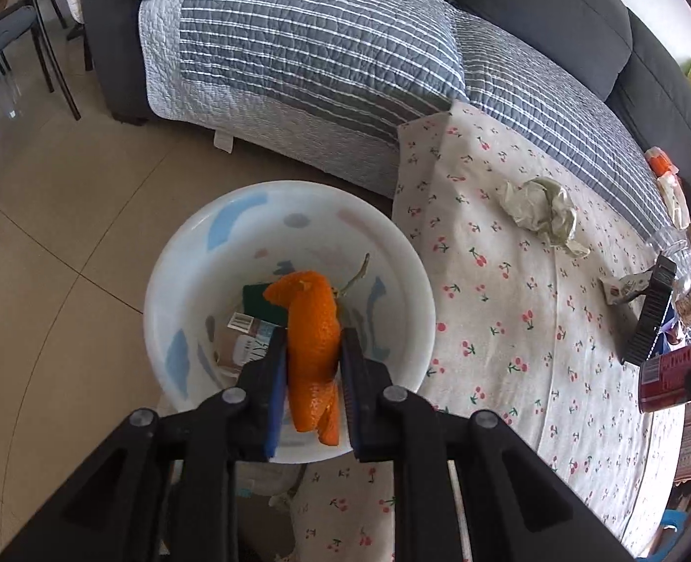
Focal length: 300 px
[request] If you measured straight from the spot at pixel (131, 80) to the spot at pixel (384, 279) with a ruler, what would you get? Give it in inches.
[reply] 25.8in
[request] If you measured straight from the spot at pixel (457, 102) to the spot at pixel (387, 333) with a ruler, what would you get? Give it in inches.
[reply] 11.5in
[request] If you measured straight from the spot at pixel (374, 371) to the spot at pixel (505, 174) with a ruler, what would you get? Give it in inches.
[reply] 11.5in
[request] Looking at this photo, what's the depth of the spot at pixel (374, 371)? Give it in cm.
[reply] 9.4cm
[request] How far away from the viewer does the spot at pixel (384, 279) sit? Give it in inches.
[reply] 9.6in
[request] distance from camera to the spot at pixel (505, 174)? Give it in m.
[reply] 0.286m
